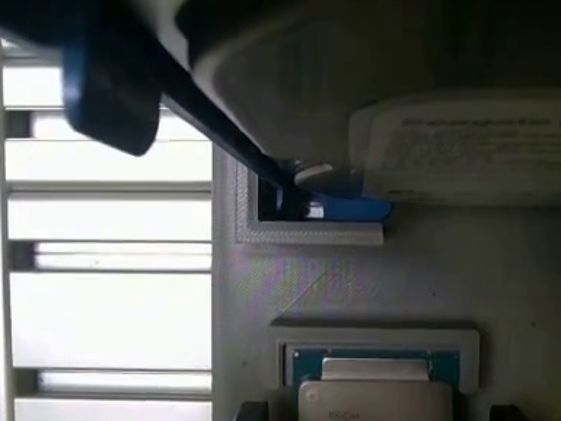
Depth estimate for pixel x=142, y=265, please. 17.7 cm.
Estimate how far from the lens pixel x=534, y=396 is. 15.5 cm.
Could you estimate how far pixel x=522, y=226 is from the camera? 15.6 cm.
the depth at pixel x=545, y=376? 15.5 cm.
Could you estimate how far pixel x=558, y=214 is from the camera? 15.5 cm.
